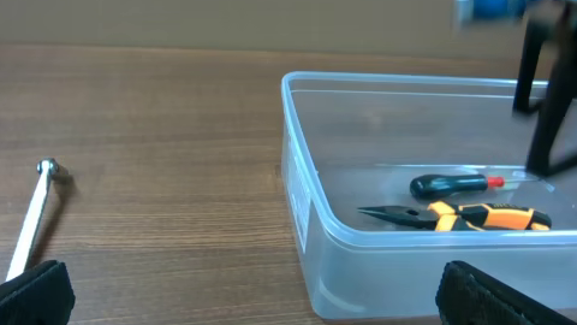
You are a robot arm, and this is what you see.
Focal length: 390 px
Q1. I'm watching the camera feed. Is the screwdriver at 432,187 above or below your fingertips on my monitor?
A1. above

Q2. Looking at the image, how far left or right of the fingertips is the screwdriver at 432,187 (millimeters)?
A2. right by 159

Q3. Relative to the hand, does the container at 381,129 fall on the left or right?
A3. right

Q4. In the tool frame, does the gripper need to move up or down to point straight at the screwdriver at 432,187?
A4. down

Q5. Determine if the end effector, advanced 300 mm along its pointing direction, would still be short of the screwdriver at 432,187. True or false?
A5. false

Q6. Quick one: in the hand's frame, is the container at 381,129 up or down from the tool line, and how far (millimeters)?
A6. down by 80

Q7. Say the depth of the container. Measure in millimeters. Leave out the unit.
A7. 369

